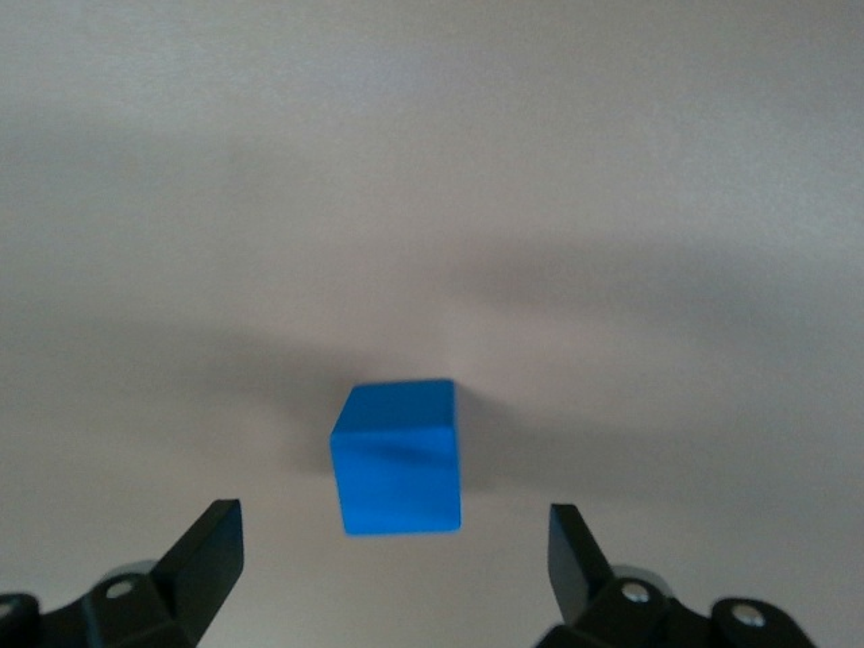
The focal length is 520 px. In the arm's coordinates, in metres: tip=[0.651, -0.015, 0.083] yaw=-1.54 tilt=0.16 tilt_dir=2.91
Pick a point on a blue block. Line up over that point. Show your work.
Blue block: at (394, 458)
Going straight down, the gripper lands at: (411, 446)
Error right in the picture ≈ -0.007 m
Error up in the picture ≈ -0.005 m
Picture right, in the arm's axes = (cos(yaw), sin(yaw)) = (cos(-1.54), sin(-1.54)) = (0.031, -1.000)
Picture up, in the arm's axes = (-sin(yaw), cos(yaw)) = (1.000, 0.031)
Move = error right · picture right + error up · picture up = -0.007 · (0.031, -1.000) + (-0.005) · (1.000, 0.031) = (-0.005, 0.007) m
New position = tip + move = (0.651, -0.015) + (-0.005, 0.007) = (0.646, -0.008) m
Length of the move = √((-0.005)² + 0.007²) = 0.009 m
Lined up already (within 0.02 m)? 0.009 < 0.02, so yes
